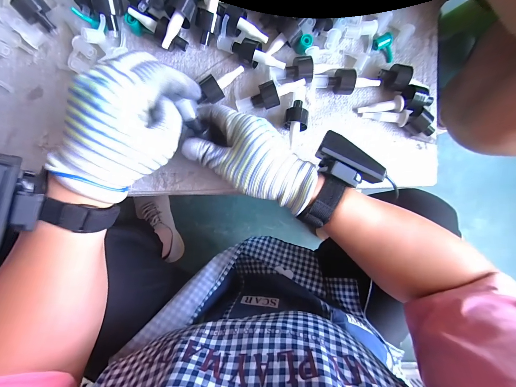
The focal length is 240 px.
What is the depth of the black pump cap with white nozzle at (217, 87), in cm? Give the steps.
Edges: (198, 83), (244, 70)
Real span ≈ 6.0 cm
Span in the image = sqrt((244 - 198)^2 + (83 - 70)^2) = 48 px
Depth = focal length * real span / span in the image = 240 * 6.0 / 48 = 30.0 cm
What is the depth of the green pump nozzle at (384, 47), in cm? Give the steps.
Edges: (387, 32), (387, 63)
Real span ≈ 4.2 cm
Span in the image = 63 - 32 = 31 px
Depth = focal length * real span / span in the image = 240 * 4.2 / 31 = 32.5 cm
